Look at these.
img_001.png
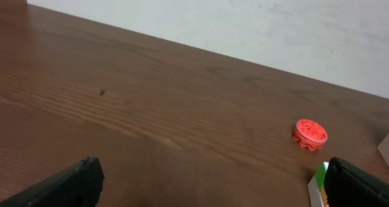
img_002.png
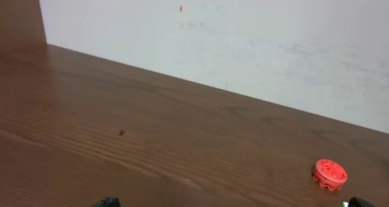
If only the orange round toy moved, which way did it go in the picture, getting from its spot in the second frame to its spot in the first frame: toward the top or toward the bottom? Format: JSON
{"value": "toward the top"}
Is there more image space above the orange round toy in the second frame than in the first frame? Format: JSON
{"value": "yes"}
